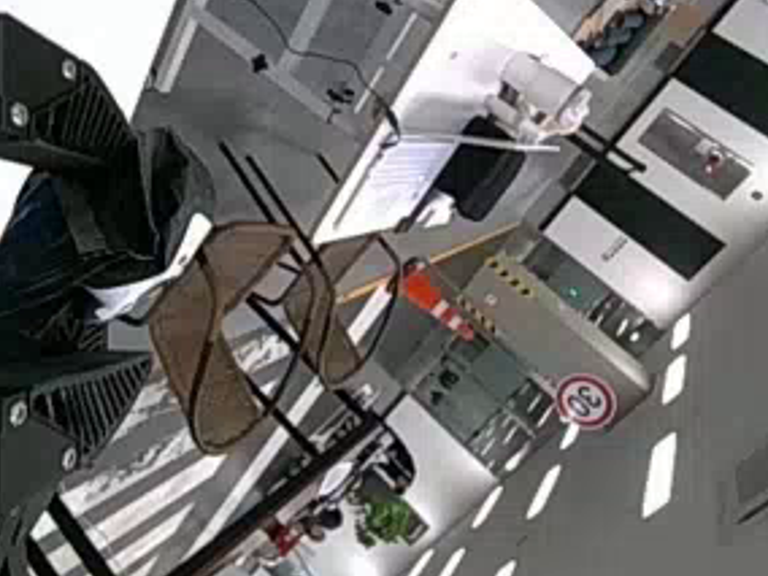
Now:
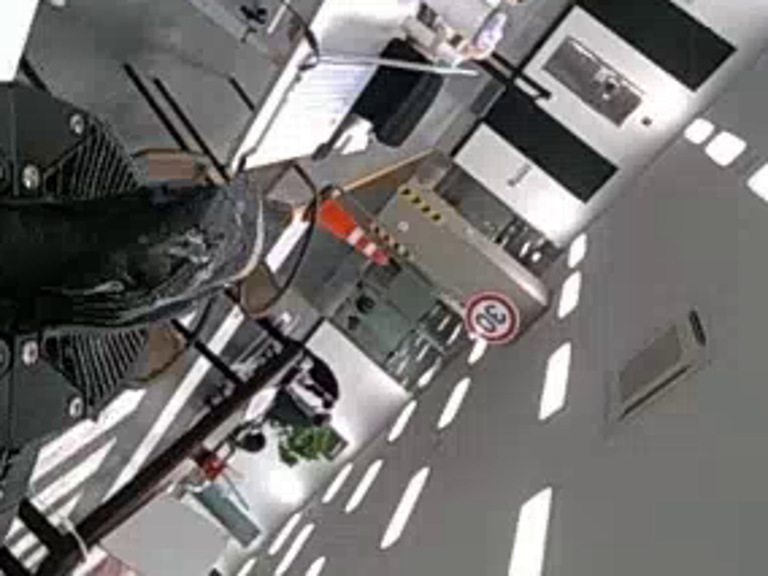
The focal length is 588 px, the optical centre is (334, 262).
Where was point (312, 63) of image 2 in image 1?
[393, 141]
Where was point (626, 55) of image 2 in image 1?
[730, 126]
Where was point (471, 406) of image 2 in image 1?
[563, 497]
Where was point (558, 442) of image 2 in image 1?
[665, 543]
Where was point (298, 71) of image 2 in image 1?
[380, 149]
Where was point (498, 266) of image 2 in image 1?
[593, 345]
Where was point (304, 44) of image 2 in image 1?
[385, 124]
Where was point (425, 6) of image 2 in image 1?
[507, 85]
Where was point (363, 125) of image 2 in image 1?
[445, 200]
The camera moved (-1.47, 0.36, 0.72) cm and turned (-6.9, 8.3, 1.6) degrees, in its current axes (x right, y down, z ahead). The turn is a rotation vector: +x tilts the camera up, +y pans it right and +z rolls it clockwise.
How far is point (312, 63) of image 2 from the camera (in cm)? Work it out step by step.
In image 1: (393, 141)
Lens distortion: small
Corrected for the turn = (393, 141) rotated by (6.9, -8.3, -1.6) degrees = (304, 65)
Parallax in x = 304 − 312 = -8 px, too small to triangulate
Depth ≈ 105.7 cm
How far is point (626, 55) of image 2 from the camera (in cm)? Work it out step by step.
In image 1: (730, 126)
Lens distortion: small
Corrected for the turn = (730, 126) rotated by (6.9, -8.3, -1.6) degrees = (623, 54)
Parallax in x = 623 − 626 = -3 px, too small to triangulate
Depth ≈ 788.5 cm
